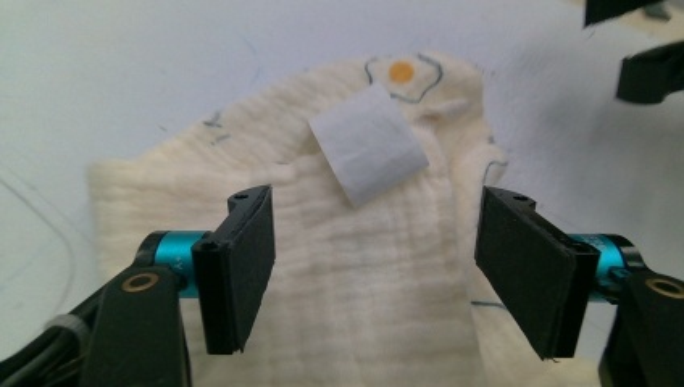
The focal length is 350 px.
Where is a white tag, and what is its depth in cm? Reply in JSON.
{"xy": [368, 142], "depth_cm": 10.2}
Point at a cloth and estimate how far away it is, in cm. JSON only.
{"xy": [363, 323], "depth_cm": 11.9}
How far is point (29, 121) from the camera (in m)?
0.165
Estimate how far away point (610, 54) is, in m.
0.234
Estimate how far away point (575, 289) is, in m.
0.065
